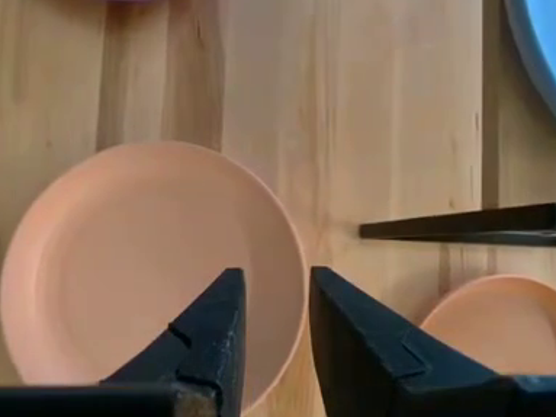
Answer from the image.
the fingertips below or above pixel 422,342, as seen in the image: Above
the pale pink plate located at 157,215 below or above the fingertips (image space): Above
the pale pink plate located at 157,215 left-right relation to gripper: Left
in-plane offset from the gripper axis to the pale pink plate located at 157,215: Left by 65 mm / down by 66 mm
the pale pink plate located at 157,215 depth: 332 mm
